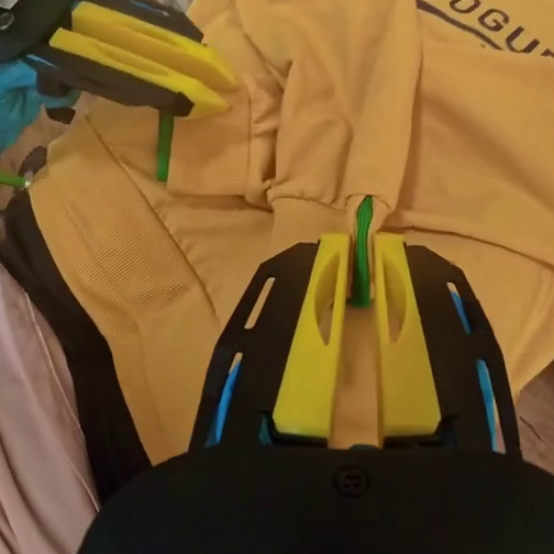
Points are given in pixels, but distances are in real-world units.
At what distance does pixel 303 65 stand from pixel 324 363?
0.845 ft

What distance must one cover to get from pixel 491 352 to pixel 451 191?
0.572 ft

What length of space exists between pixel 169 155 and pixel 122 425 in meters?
0.21

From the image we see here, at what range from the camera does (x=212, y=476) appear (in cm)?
5.3

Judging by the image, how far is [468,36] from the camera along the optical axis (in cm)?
18.1

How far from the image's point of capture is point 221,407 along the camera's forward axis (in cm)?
7.0

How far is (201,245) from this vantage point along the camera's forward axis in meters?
0.26

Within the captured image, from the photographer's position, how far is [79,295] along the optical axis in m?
0.23

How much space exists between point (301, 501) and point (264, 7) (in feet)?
1.18

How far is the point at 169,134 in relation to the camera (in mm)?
237

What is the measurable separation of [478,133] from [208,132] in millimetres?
224

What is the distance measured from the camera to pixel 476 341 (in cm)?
6.8

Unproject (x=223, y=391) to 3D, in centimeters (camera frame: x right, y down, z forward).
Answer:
(-1.3, 2.7, 7.2)

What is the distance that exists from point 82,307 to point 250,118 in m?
0.22

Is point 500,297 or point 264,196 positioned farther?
point 264,196

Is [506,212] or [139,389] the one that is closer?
[506,212]

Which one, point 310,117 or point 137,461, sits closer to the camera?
point 137,461

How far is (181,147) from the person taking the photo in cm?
24.0

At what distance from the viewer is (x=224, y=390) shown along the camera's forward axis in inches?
2.87

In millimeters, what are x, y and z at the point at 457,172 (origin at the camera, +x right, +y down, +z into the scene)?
(137, -80, 198)

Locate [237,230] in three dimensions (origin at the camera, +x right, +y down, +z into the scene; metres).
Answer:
(-0.035, -0.040, 0.271)
